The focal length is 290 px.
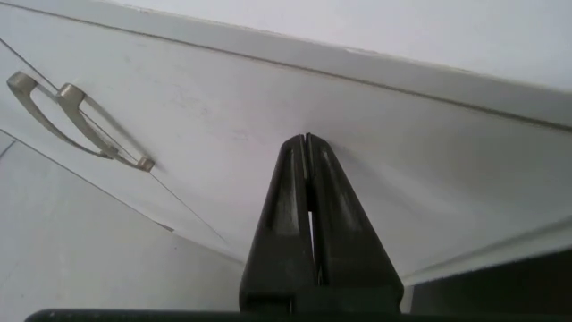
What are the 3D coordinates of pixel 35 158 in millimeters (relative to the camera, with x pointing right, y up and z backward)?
(-1013, 2, -1196)

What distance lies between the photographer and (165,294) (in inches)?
35.05

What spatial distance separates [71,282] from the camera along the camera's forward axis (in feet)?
3.111

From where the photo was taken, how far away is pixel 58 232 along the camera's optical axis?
3.393ft

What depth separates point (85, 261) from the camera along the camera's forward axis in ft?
3.181

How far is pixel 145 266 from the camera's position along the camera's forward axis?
3.070 feet

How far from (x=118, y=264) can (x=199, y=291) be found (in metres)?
0.298

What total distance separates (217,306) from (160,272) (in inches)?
8.74

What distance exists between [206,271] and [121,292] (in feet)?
0.920

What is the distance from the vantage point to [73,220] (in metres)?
1.046

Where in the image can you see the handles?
(80, 121)

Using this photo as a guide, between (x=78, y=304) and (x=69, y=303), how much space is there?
40 mm

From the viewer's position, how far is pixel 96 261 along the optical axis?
964 millimetres

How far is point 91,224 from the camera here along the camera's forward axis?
102.8 centimetres

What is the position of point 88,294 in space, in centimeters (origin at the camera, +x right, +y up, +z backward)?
(-61.6, -43.0, -92.3)
